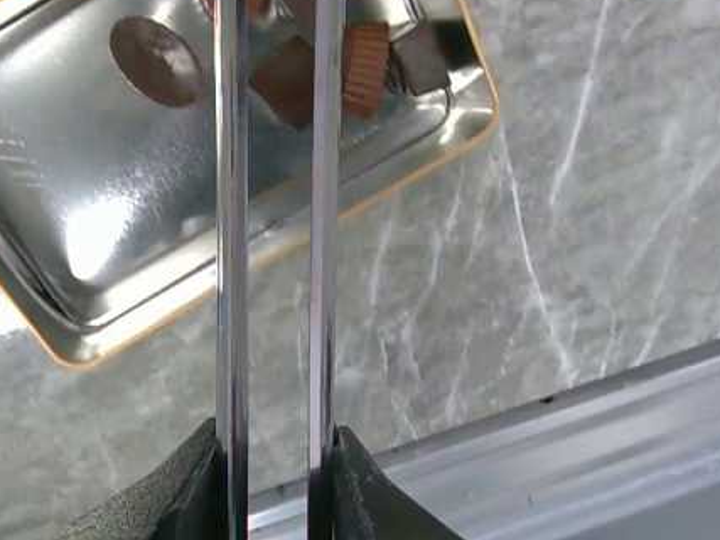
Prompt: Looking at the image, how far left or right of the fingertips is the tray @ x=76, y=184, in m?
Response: Roughly 0.089 m to the left.

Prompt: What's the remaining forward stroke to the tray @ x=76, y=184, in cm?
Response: 14.0 cm along the approach axis.

